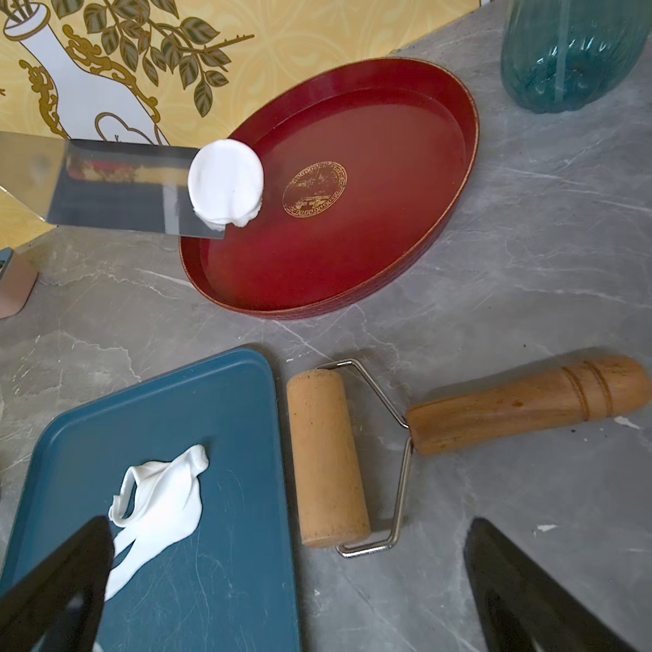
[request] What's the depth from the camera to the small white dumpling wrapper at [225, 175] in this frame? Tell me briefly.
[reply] About 280 millimetres.
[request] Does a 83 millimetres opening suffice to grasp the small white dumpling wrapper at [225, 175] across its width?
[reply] Yep.
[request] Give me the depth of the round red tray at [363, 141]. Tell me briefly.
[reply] Looks like 379 millimetres.
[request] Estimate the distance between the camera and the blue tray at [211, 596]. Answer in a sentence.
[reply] Its depth is about 240 millimetres.
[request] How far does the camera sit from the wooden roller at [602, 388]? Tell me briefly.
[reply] Around 183 millimetres.
